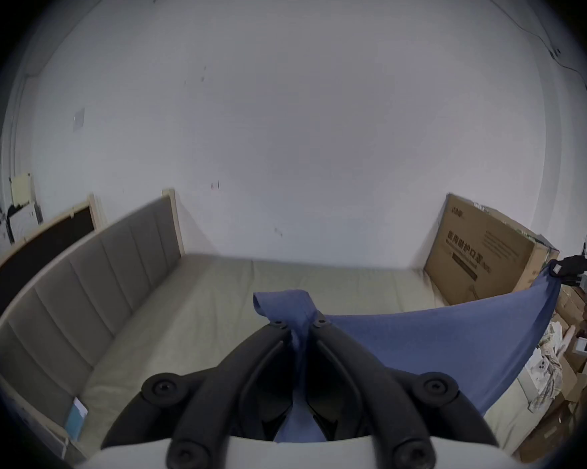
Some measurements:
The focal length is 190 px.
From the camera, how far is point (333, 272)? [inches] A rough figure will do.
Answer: It's about 38 inches away.
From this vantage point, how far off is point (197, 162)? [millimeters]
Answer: Looks like 826 millimeters.
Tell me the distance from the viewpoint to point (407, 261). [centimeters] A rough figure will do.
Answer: I'd say 101 centimeters.
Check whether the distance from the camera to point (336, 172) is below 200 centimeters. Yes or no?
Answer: yes
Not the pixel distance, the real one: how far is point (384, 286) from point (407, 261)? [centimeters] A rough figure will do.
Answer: Around 29 centimeters, point to point.
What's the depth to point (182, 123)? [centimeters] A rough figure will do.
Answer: The depth is 74 centimeters.
